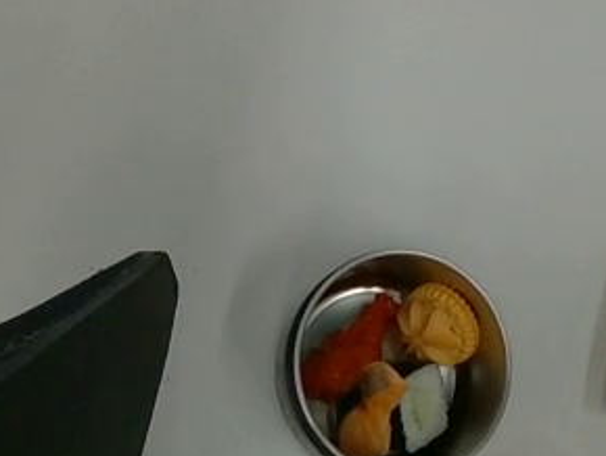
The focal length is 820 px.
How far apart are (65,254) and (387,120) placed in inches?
8.26

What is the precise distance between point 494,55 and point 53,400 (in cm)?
49.6

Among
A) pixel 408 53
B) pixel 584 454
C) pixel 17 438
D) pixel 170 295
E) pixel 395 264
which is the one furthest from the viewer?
pixel 408 53

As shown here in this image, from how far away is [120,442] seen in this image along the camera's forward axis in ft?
0.428

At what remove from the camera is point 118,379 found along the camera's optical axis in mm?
129

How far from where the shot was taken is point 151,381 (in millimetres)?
145

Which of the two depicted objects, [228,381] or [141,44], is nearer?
[228,381]

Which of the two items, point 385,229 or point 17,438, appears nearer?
point 17,438

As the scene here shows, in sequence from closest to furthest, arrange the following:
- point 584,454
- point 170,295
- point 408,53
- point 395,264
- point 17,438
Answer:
point 17,438 → point 170,295 → point 395,264 → point 584,454 → point 408,53

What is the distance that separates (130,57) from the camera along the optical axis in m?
0.501

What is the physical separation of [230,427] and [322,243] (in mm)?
116

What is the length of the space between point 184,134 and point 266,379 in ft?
0.495

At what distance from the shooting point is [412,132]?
526mm

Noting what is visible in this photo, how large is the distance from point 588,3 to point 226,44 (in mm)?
275

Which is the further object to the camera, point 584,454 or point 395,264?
point 584,454

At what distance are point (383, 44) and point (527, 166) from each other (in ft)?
0.416

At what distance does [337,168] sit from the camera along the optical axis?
509 mm

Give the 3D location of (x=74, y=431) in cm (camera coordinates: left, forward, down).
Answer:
(3.0, 11.4, 2.7)

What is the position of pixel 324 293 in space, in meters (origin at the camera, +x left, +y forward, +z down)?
(-0.013, 0.455, 0.036)

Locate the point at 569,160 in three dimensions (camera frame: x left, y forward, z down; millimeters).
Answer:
(-183, 545, -46)

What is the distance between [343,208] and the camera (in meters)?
0.504

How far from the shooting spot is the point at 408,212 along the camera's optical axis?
511mm

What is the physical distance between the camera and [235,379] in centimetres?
46.6
